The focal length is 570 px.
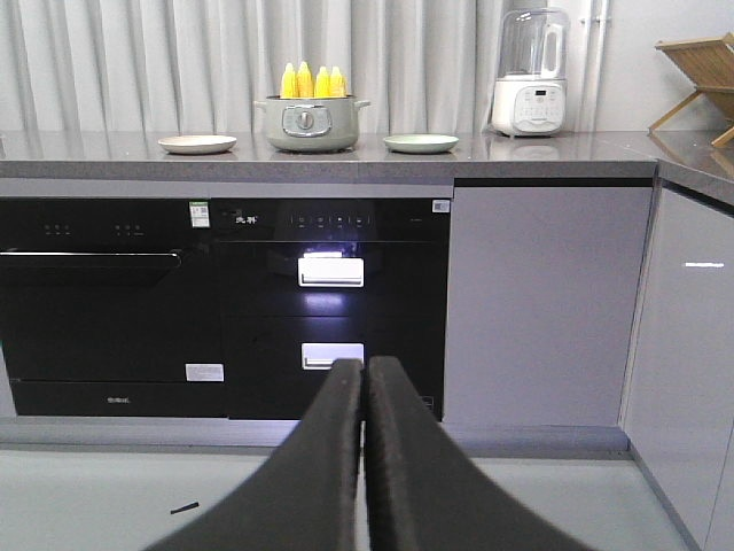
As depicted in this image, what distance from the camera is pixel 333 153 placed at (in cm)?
145.6

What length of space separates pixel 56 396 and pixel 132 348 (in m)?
0.27

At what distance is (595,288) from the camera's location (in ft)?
4.66

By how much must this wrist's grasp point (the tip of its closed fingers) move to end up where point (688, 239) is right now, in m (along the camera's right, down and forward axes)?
(0.664, -0.073, 1.068)

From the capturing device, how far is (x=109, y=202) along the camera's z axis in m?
1.39

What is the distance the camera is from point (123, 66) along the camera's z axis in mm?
1903

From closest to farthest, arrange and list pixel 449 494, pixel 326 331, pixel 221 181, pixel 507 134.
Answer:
pixel 449 494 → pixel 221 181 → pixel 326 331 → pixel 507 134

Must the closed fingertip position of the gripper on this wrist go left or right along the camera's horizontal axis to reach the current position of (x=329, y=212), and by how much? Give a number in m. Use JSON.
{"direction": "left", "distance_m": 0.092}

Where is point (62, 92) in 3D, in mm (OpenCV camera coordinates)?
(-1048, -578, 1967)

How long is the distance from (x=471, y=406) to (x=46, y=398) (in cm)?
116.7

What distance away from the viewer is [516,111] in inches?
66.48

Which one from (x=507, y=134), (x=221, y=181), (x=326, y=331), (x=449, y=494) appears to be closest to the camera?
(x=449, y=494)

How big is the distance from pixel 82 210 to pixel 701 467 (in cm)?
149.1

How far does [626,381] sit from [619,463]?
0.776 ft

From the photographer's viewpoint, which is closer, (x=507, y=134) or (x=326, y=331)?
(x=326, y=331)

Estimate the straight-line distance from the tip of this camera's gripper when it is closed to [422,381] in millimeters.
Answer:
1450

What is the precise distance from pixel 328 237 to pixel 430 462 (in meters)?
1.33

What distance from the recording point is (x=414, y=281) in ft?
4.71

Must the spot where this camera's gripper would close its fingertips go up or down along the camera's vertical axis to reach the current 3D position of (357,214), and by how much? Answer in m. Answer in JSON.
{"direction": "up", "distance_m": 0.142}

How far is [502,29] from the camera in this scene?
5.910ft

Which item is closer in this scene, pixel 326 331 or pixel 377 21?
pixel 326 331

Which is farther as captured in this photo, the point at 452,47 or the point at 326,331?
the point at 452,47

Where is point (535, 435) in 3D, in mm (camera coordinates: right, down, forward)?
(461, 484, 1578)

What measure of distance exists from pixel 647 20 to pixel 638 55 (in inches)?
4.17

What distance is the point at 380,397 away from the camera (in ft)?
0.32

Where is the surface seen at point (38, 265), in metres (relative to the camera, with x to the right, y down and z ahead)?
(-0.830, 0.014, 1.446)

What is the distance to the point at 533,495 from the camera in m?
1.44
